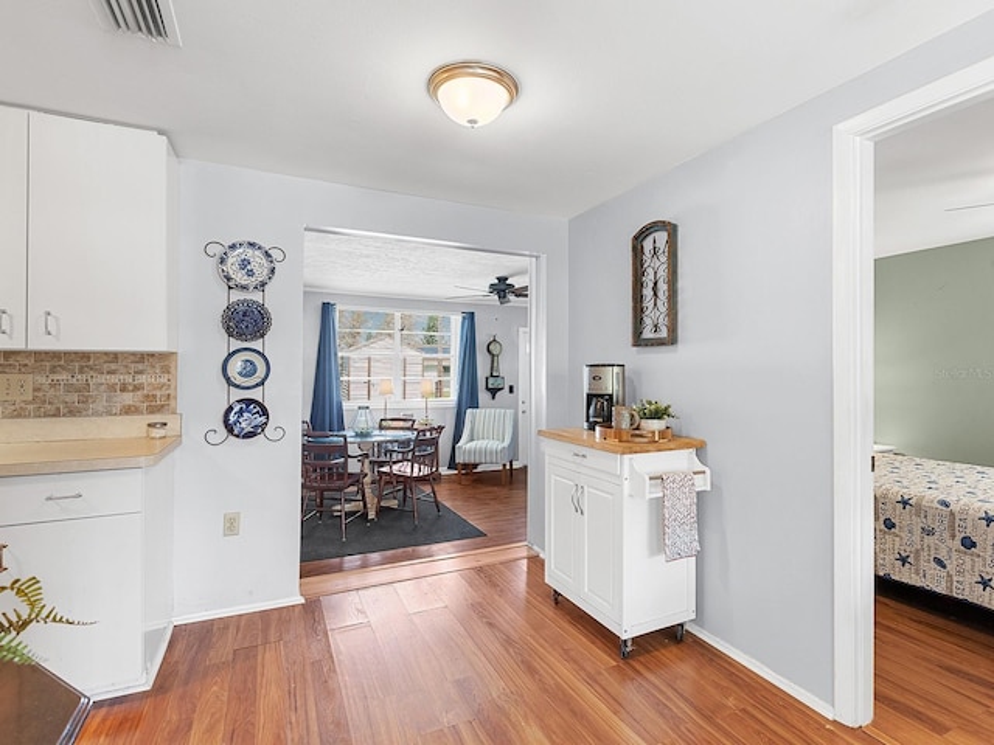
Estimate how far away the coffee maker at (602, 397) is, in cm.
278.7
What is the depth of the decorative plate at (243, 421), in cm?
272.7
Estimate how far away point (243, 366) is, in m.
2.738
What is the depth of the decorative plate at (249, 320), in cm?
272.3
